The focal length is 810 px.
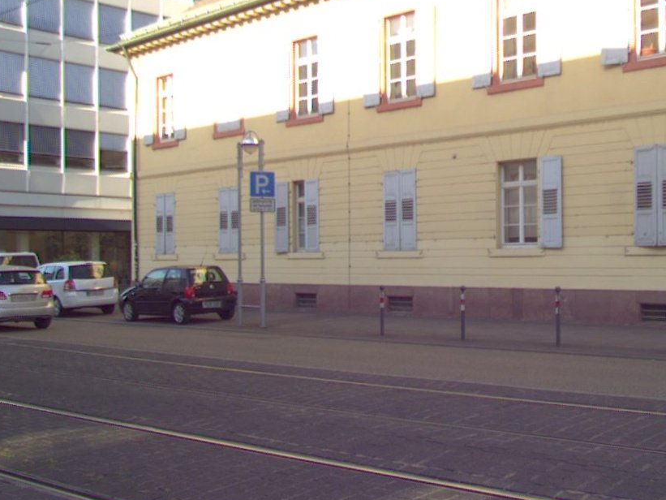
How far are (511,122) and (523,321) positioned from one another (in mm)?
4484

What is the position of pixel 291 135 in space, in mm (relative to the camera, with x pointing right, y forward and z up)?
(-1158, 23800, 3230)

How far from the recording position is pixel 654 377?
10.0m

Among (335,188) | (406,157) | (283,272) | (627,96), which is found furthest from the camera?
(283,272)

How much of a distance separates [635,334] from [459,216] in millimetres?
5779

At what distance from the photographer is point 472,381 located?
10146 mm

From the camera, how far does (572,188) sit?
1740 centimetres

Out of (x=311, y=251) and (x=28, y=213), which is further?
(x=28, y=213)

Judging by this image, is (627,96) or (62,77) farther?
(62,77)

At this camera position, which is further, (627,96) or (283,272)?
(283,272)

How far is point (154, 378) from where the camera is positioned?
10477mm

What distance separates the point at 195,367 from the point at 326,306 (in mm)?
11159

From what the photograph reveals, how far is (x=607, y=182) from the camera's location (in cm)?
1681

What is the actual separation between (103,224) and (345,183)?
22058 millimetres

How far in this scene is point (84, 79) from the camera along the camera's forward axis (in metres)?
42.3

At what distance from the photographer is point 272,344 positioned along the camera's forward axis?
52.4ft

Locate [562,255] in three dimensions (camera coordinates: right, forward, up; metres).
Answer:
(5.10, 17.56, -0.12)

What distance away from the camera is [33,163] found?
44896 mm

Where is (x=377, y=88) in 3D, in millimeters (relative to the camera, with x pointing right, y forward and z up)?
(1226, 21450, 4161)

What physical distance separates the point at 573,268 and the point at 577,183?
5.94 feet

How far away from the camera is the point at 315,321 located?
21064 mm

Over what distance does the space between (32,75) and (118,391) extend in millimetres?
34913

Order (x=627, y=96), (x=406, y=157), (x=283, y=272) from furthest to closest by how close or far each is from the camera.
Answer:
1. (x=283, y=272)
2. (x=406, y=157)
3. (x=627, y=96)
